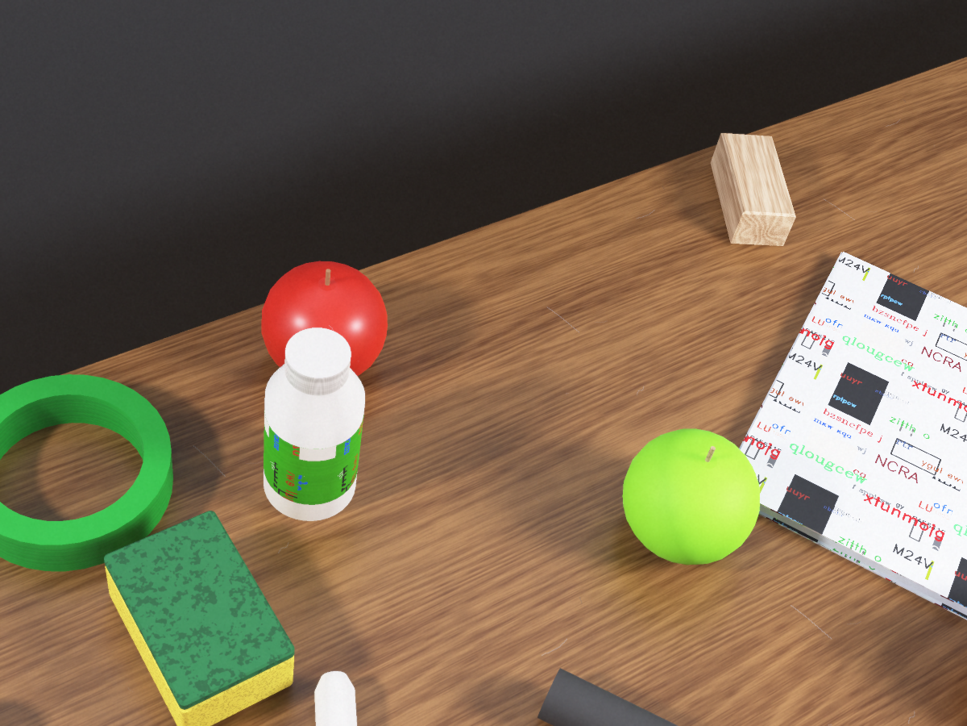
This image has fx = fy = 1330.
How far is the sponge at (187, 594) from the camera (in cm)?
61.1
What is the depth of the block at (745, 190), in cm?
84.6
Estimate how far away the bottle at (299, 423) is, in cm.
62.4
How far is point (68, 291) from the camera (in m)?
1.068
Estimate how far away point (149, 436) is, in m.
0.667
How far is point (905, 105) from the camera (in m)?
0.971
